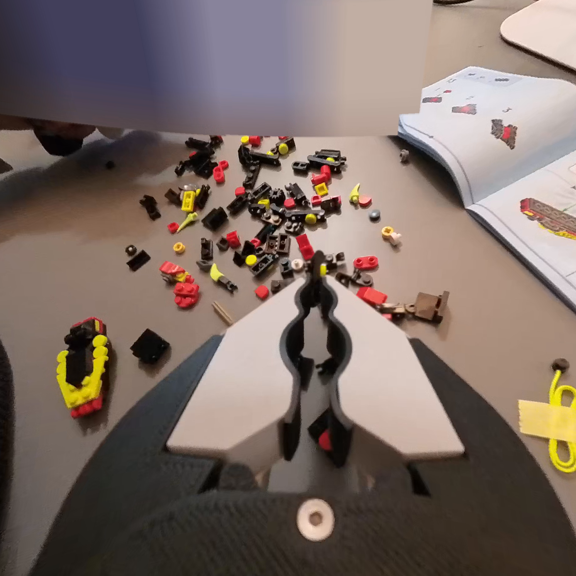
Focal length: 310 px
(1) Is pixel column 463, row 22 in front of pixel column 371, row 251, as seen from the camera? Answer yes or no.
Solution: No.
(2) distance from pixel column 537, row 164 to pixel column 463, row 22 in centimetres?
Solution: 20.8 cm.
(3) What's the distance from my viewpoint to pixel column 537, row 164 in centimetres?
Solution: 19.8 cm.
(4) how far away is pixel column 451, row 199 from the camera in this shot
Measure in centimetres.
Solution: 20.8 cm.
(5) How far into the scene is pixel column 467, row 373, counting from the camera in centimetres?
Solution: 15.1 cm.
